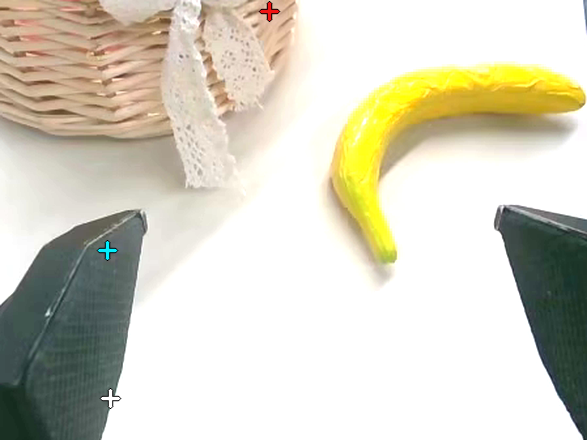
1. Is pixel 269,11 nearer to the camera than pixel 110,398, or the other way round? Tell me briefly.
Pixel 110,398, it seems.
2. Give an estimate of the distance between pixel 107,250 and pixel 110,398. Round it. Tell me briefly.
Best guess: 2cm.
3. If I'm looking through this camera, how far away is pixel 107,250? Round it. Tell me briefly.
Maybe 8cm.
